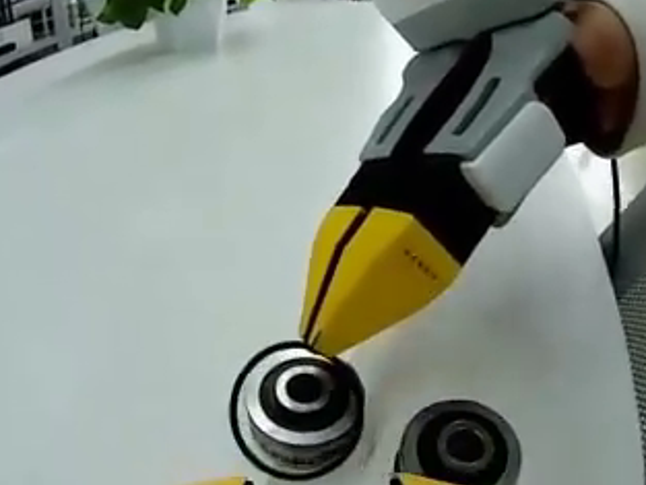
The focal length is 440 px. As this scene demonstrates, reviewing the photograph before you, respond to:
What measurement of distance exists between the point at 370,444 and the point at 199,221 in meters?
0.174

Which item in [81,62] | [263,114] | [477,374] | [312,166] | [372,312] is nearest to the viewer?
[372,312]

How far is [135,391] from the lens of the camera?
6.41 inches

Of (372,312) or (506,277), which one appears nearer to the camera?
(372,312)

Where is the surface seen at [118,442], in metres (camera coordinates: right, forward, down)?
(-0.080, 0.143, 0.075)

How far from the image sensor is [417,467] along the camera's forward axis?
122 mm

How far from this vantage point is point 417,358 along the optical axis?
0.586ft

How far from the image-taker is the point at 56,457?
5.29 inches

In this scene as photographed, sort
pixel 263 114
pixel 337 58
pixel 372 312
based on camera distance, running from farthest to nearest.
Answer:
pixel 337 58, pixel 263 114, pixel 372 312

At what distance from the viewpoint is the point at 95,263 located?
0.233 metres

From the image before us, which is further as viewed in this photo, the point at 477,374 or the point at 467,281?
the point at 467,281

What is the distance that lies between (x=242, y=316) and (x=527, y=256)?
0.539ft

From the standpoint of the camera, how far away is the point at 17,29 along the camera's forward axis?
1843 millimetres

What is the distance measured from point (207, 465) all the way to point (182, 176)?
228 mm

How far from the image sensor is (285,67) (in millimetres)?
581

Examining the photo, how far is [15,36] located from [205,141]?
2.497 meters

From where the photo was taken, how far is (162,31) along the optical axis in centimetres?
71.7

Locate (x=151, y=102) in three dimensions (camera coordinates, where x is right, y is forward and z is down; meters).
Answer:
(-0.205, 0.479, -0.172)

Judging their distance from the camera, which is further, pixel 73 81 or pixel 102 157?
pixel 73 81

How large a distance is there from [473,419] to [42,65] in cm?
120.0

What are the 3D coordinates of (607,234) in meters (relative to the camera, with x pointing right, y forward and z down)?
(0.198, 0.258, -0.010)

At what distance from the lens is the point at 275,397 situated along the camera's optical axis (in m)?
0.139

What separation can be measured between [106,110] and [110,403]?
16.88 inches
